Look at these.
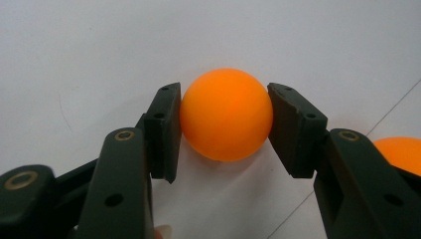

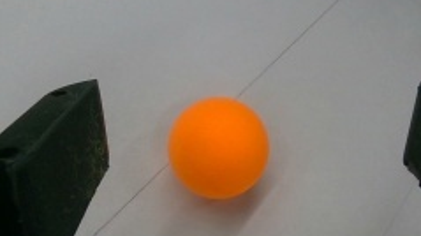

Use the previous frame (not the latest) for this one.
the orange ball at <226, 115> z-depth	8.3 cm
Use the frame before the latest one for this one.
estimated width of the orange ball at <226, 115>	3.9 cm
